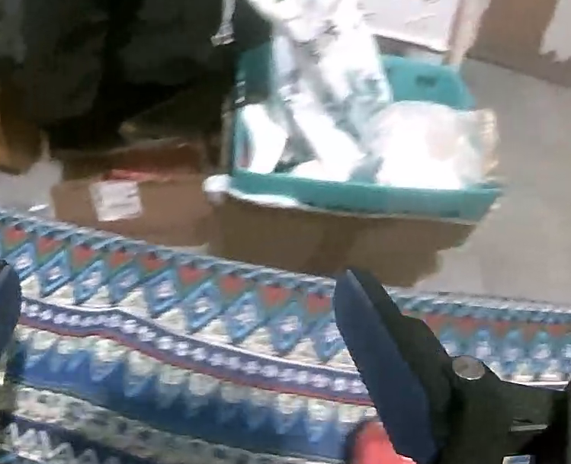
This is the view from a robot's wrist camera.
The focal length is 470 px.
Please give distance of the surface at (233, 202) from the surface at (165, 335). Roughly is fine.
240 mm.
What's the depth to the surface at (119, 429)? Roughly is fine.
301 mm.
Does the surface at (249, 85) fall at a range of less than 500 mm from the camera? (Y/N)
N.
is the surface at (514, 46) more distant from the lens than the surface at (165, 335)
(Y/N)
Y.
